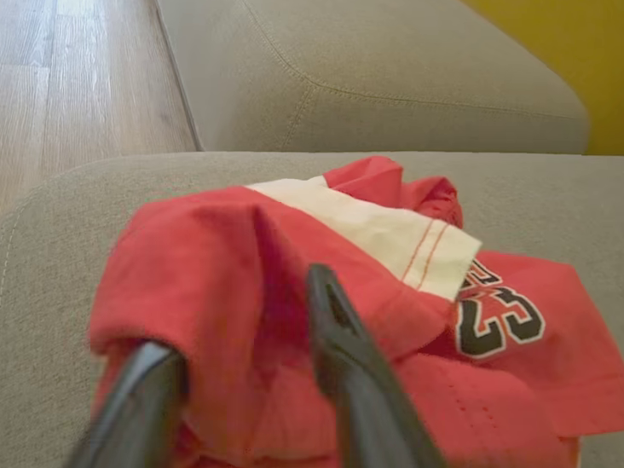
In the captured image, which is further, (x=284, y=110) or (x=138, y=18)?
(x=138, y=18)

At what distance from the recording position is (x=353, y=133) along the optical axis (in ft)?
1.564

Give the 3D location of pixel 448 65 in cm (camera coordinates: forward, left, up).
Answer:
(56.9, -17.7, 22.2)

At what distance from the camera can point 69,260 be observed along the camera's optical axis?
0.213 metres

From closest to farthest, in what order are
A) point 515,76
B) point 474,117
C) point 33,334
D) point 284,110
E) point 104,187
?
point 33,334 < point 104,187 < point 284,110 < point 474,117 < point 515,76

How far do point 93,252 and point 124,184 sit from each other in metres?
0.064

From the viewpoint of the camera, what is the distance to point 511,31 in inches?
31.48

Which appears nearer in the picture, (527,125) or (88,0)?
(527,125)

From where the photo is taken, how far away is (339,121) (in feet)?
1.529

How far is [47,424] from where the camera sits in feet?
0.529

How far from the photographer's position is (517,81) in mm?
617

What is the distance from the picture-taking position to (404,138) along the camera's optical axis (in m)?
0.508

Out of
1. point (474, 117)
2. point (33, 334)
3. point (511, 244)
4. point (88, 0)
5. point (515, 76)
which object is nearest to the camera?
point (33, 334)

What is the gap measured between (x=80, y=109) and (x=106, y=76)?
0.499 feet

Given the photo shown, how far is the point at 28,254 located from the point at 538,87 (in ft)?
2.205

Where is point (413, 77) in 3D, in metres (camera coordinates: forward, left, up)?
(0.514, -0.119, 0.187)

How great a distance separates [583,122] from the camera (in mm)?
653

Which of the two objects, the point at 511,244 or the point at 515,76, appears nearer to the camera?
the point at 511,244

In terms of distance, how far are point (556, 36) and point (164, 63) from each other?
0.847 meters

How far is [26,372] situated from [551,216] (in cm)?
39.6

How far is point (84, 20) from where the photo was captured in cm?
107.0

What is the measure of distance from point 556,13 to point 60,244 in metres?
0.839

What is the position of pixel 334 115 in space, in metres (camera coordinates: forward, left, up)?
(0.462, -0.024, 0.129)
